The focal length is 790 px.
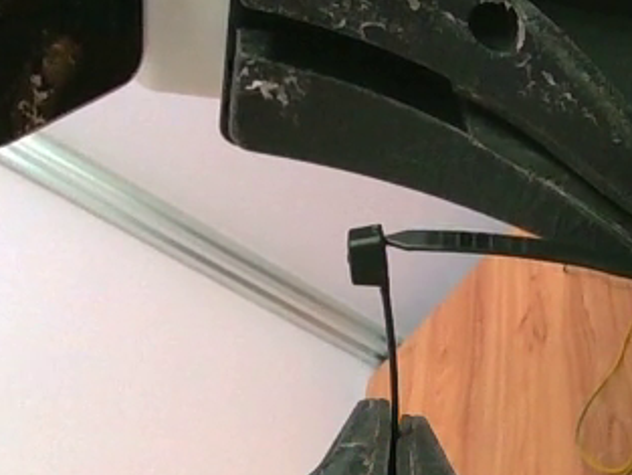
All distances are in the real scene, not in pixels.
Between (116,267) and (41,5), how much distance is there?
692 mm

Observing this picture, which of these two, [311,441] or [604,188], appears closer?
[604,188]

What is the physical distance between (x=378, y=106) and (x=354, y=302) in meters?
0.744

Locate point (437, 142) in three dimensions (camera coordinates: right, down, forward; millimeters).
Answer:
(21, -16, 137)

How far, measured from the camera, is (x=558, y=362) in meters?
0.488

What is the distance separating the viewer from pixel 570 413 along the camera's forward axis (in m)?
0.442

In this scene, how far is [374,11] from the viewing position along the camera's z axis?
0.418 feet

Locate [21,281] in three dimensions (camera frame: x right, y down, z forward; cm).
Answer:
(-26.6, 4.2, 74.4)

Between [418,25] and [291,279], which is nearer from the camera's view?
[418,25]

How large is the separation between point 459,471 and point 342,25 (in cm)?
45.6

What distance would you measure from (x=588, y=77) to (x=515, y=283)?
1.686 feet

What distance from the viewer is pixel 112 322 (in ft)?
2.495

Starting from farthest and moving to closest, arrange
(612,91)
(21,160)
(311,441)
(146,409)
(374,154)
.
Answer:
(21,160) → (311,441) → (146,409) → (374,154) → (612,91)

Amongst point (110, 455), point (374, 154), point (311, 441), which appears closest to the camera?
point (374, 154)

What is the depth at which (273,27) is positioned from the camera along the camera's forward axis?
142 mm

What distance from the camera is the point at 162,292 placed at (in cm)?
81.7

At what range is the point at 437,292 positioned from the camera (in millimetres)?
829

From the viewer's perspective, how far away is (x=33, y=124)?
150 mm

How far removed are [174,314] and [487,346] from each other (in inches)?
13.46

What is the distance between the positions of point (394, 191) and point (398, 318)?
0.161 meters

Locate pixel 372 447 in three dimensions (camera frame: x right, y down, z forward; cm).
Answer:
(0.8, 3.1, 11.6)

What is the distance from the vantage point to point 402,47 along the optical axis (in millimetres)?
129

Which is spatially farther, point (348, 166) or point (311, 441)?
point (311, 441)
